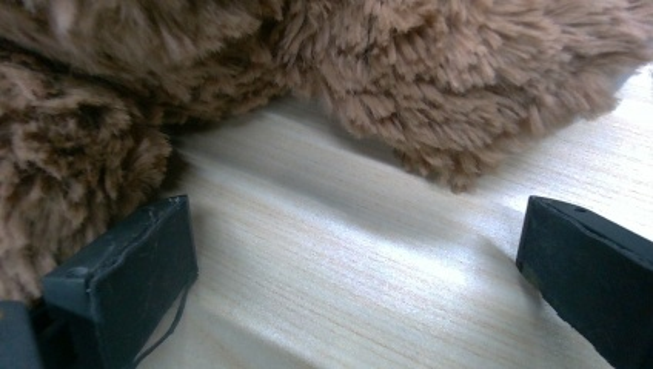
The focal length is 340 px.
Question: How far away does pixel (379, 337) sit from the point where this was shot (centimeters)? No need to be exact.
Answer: 9 cm

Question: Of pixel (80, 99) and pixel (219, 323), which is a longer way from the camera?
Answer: pixel (219, 323)

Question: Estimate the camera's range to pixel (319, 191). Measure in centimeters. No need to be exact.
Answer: 11 cm

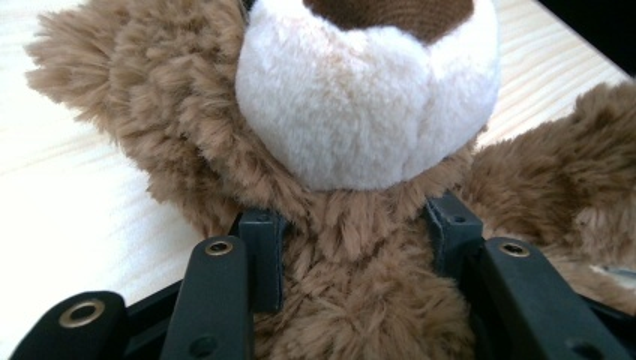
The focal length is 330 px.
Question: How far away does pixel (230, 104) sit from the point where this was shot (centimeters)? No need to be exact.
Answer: 8 cm

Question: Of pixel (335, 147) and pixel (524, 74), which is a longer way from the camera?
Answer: pixel (524, 74)

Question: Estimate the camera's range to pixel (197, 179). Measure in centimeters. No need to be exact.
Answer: 9 cm

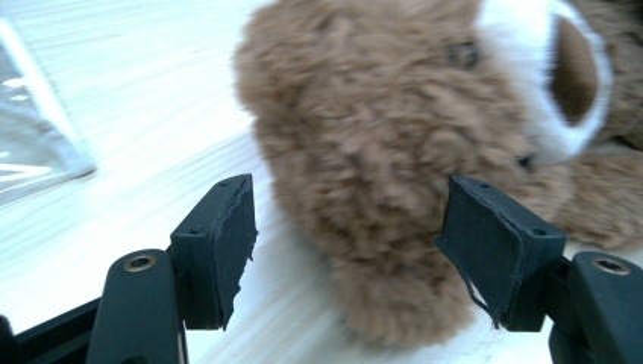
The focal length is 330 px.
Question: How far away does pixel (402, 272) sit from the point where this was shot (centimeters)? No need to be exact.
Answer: 11 cm

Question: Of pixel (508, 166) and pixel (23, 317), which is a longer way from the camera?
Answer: pixel (23, 317)

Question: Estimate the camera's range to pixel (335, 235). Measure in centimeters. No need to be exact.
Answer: 12 cm

